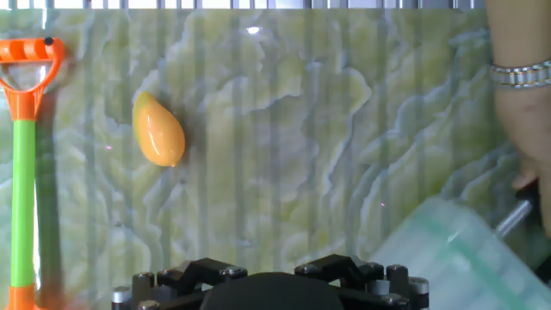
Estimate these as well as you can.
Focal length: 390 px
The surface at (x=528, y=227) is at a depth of 43.0 cm.
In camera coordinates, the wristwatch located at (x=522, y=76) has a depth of 33.6 cm.
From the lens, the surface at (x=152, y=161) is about 40.1 cm away.
